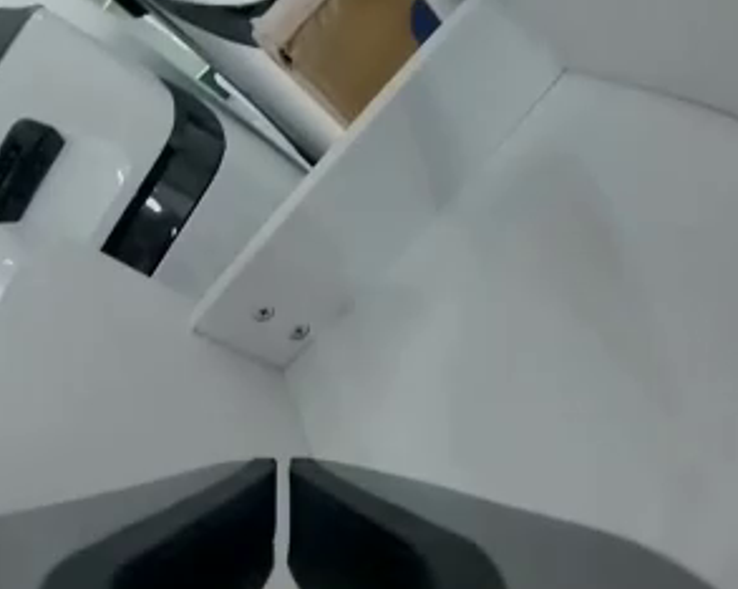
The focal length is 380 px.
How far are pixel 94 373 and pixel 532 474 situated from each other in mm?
201

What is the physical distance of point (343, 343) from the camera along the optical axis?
25.1 cm

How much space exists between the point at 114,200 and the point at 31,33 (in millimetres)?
305

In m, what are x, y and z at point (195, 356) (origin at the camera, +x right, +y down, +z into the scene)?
(-0.104, 0.039, 0.213)

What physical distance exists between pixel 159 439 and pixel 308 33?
12.35 inches

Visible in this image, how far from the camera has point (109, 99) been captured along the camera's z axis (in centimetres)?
45.5

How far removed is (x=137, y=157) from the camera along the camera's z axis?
1.631 ft

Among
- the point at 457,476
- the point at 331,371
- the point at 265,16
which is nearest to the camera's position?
the point at 457,476

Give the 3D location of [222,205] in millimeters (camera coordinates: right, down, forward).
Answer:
(-247, -154, 604)

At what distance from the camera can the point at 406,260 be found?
24.7 centimetres

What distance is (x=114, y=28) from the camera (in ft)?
2.763

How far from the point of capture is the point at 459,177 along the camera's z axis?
23.7 centimetres

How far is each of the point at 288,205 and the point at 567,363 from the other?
0.162m

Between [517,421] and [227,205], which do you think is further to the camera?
[227,205]

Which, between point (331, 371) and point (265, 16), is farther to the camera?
point (265, 16)

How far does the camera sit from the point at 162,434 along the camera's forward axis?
0.155m

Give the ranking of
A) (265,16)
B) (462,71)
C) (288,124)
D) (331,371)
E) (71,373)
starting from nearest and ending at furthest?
(71,373)
(462,71)
(331,371)
(265,16)
(288,124)

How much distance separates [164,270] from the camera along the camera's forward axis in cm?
57.1

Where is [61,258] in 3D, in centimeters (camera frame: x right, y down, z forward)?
(-18.2, -2.0, 17.9)

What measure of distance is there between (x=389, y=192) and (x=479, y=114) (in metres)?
0.074

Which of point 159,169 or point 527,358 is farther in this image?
point 159,169

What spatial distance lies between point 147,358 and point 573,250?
0.738 feet

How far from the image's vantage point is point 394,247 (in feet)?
0.813
